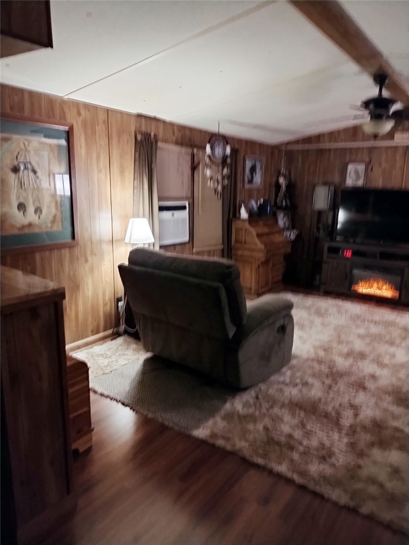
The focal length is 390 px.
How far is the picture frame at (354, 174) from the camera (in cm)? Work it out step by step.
Edges: (355, 162), (355, 187)
Physical size ~ 36.3 cm
Size in pixels = 187 - 162 = 25 px
Depth = focal length * physical size / size in pixels = 390 * 36.3 / 25 = 566.3 cm
